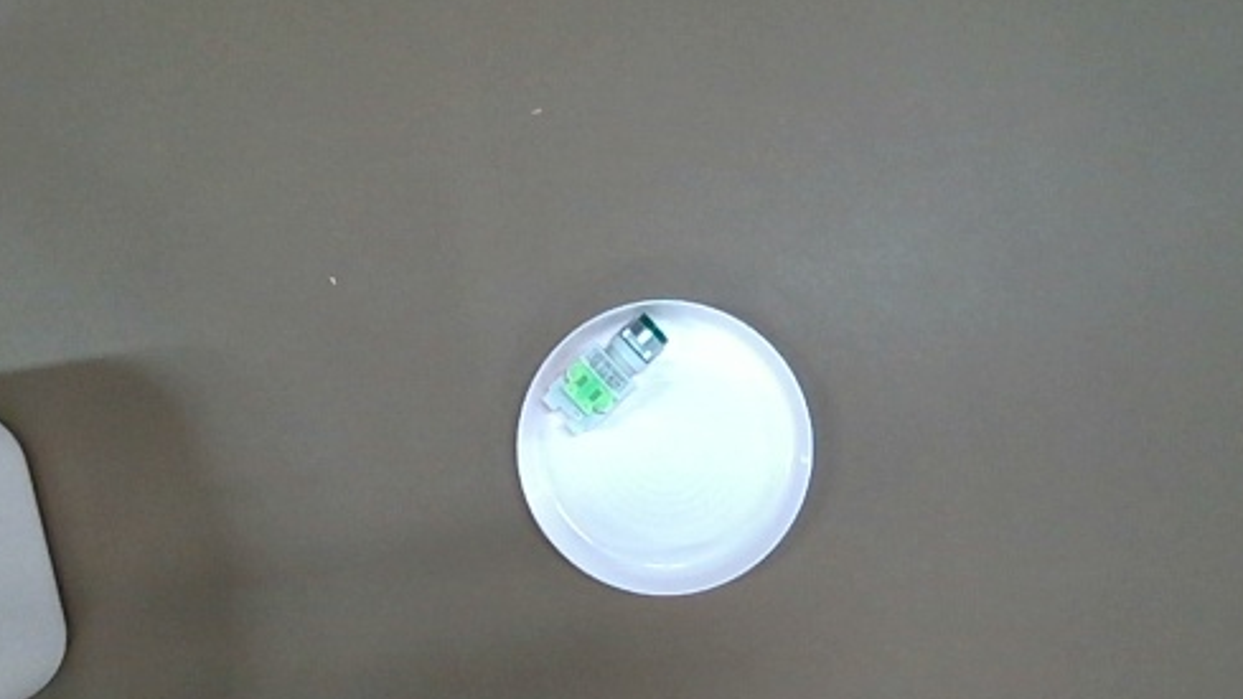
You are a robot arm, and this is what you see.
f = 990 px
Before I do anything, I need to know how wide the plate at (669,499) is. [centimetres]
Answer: Best guess: 18.6 centimetres.
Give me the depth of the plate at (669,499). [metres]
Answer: I'd say 0.631 metres.
